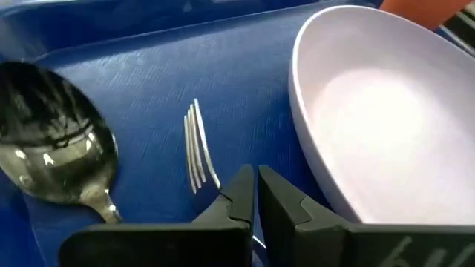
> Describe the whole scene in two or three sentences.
A shiny metal spoon, a fork and a smooth white bowl-like dish are in a blue tray or bin, with the spoon on the left and the dish on the right. Part of an orange object shows at the top right. The black fingers of a gripper reach in from the bottom, by the handle of the fork.
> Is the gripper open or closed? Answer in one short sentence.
It is nearly closed, with only a narrow gap between its fingers.
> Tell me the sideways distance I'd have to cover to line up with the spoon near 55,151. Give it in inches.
left: 3.3
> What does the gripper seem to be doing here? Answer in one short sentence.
It seems to be picking up or putting down a fork.
